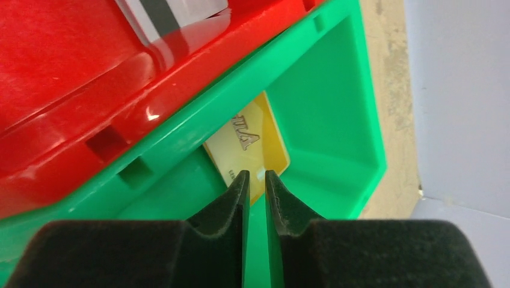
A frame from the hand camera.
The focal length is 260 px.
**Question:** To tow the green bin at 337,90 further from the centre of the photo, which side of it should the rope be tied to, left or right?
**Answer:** right

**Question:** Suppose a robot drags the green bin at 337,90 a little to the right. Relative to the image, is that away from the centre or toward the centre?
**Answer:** away from the centre

